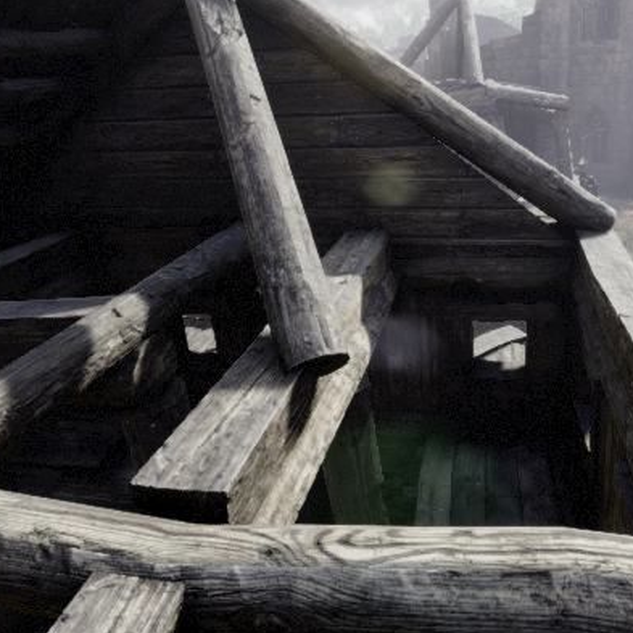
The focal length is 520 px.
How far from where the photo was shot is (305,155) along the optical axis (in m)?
5.87

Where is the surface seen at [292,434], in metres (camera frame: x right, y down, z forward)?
(-0.12, 0.68, 3.23)

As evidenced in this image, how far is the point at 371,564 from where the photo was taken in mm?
1952

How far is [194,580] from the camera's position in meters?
2.12

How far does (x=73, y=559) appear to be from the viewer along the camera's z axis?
2.30m

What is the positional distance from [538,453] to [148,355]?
506 cm

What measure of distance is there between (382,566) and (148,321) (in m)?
3.19

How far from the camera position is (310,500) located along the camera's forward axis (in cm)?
850

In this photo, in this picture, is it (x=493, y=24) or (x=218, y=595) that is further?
(x=493, y=24)

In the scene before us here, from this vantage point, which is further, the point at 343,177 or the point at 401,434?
the point at 401,434

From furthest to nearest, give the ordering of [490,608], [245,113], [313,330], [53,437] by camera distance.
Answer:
[53,437] > [245,113] > [313,330] > [490,608]

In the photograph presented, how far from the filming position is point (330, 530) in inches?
83.7

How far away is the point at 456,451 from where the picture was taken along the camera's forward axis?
23.2ft

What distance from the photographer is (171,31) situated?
18.9 ft

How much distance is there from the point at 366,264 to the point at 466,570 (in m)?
3.39

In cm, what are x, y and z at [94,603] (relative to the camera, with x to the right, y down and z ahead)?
(-77, 100, 213)

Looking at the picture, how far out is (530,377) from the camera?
648 cm

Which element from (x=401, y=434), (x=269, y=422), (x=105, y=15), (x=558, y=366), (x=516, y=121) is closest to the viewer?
(x=269, y=422)

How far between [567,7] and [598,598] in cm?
2655

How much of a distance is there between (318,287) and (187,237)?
373cm

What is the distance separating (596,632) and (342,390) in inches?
94.3

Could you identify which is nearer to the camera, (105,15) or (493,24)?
(105,15)

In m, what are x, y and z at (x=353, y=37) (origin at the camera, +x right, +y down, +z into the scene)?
(0.38, -2.90, 5.05)
